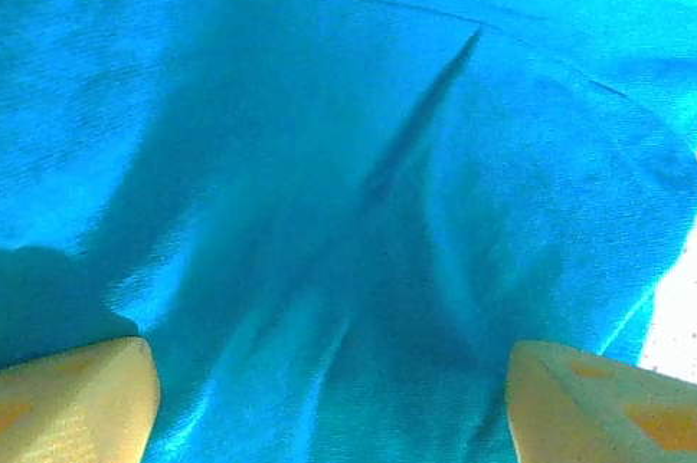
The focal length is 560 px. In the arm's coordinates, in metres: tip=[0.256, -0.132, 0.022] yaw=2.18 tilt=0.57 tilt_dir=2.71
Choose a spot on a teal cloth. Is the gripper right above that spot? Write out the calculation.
Teal cloth: pixel (176, 105)
Going straight down, the gripper lands at: (300, 341)
Offset right in the image ≈ -0.019 m
Offset up in the image ≈ 0.044 m
Image right, in the arm's axes = (cos(yaw), sin(yaw)) = (cos(2.18), sin(2.18)) = (-0.572, 0.820)
Image up, in the arm's axes = (-sin(yaw), cos(yaw)) = (-0.820, -0.572)
Move = offset right × image right + offset up × image up = -0.019 × (-0.572, 0.820) + 0.044 × (-0.820, -0.572) = (-0.025, -0.041) m
Goal = tip + move = (0.256, -0.132) + (-0.025, -0.041) = (0.231, -0.173) m
Length of the move = √((-0.025)² + (-0.041)²) = 0.048 m
Lined up (within 0.02 m)? 0.048 ≥ 0.02, so no
